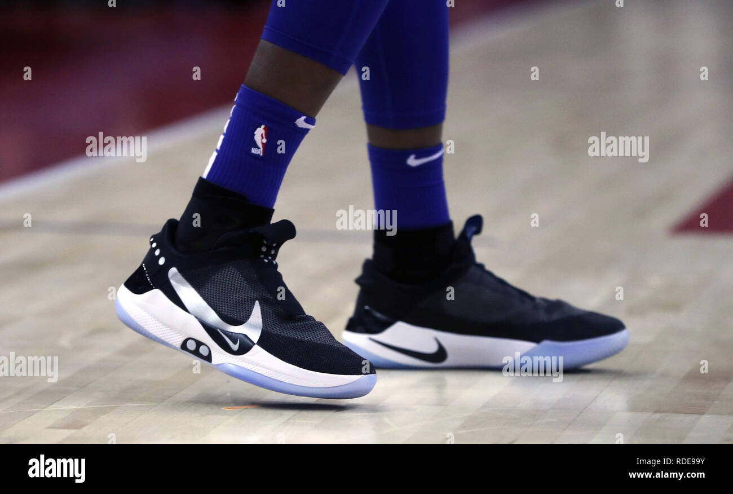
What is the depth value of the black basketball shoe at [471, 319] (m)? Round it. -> 1.9 m
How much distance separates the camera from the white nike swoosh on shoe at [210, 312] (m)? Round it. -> 1.7 m
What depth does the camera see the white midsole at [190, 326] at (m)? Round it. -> 1.7 m
